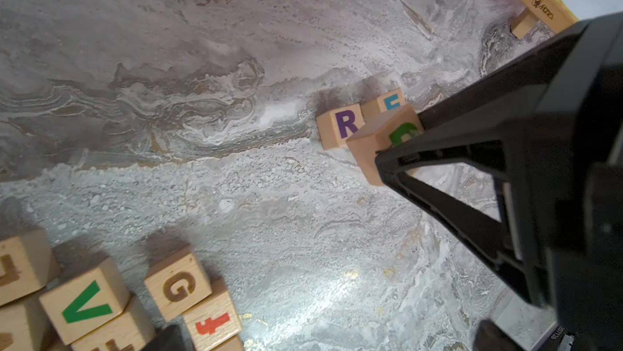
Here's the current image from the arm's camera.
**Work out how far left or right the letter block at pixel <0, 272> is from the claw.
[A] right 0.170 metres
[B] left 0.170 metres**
[B] left 0.170 metres

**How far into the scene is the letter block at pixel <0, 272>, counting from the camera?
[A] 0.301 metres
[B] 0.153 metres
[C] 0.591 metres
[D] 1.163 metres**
[B] 0.153 metres

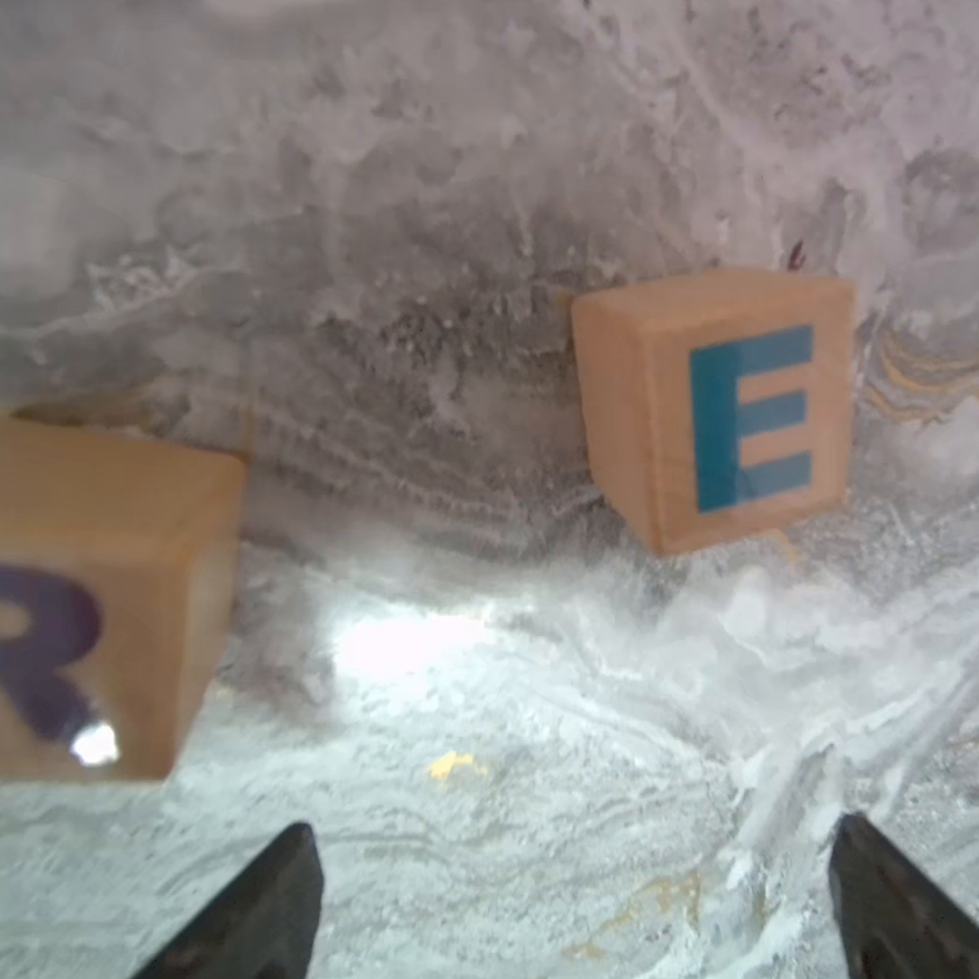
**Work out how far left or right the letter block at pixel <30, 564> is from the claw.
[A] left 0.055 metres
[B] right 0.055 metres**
[A] left 0.055 metres

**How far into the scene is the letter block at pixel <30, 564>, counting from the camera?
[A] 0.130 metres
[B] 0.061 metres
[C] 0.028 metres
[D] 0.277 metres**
[B] 0.061 metres

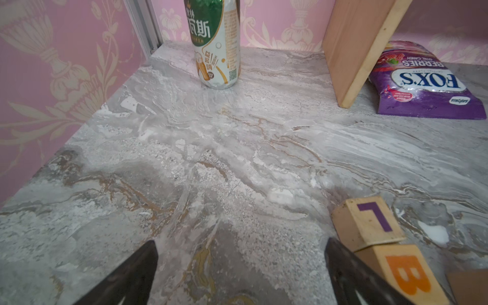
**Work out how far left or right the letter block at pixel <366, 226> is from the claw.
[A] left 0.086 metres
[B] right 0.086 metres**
[B] right 0.086 metres

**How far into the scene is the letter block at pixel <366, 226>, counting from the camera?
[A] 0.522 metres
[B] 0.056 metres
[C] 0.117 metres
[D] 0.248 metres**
[C] 0.117 metres

